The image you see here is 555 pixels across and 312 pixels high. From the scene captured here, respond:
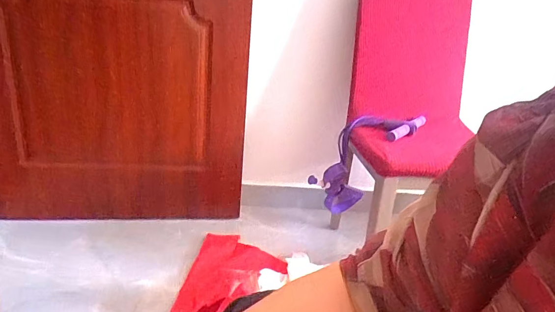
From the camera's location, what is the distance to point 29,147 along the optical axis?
1.183 metres

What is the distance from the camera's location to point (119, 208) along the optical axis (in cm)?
148.6

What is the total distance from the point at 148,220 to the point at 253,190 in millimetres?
405

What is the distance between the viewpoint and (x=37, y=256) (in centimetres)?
113.7

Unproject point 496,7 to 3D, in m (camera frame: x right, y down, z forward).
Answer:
(0.791, -0.537, 1.398)

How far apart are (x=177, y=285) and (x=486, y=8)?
1.409 m

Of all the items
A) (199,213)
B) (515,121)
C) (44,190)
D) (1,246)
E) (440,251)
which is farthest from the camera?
(199,213)

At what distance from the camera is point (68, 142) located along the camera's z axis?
3.935 ft

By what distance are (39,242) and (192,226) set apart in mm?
468

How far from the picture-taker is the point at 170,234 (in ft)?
4.196

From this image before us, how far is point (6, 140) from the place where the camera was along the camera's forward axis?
115.4 cm

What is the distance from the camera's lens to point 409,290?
30.2 centimetres

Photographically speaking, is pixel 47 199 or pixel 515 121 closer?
pixel 515 121

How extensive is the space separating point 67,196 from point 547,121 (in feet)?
4.839

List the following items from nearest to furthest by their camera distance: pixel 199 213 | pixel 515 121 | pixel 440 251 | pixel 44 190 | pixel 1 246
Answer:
1. pixel 515 121
2. pixel 440 251
3. pixel 1 246
4. pixel 44 190
5. pixel 199 213

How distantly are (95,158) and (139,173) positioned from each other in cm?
15.7

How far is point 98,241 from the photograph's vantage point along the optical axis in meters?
1.221

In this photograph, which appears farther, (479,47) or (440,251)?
(479,47)

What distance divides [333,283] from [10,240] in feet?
3.999

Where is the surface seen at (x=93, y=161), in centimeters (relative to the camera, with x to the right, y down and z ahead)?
(-60.9, 1.9, 127.8)

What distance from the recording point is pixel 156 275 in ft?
3.652

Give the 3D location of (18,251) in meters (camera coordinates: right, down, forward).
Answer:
(-0.765, 0.284, 1.144)

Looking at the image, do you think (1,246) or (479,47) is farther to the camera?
(479,47)
